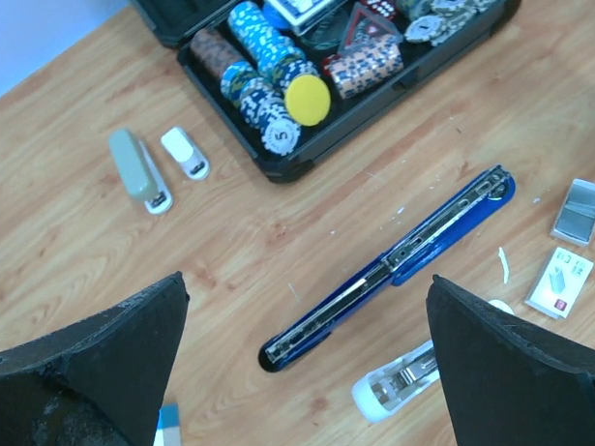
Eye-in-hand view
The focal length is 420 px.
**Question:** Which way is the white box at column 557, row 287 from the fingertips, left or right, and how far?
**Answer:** Right: 20.7 centimeters

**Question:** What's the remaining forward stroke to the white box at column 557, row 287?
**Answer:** Approx. 10.4 centimeters

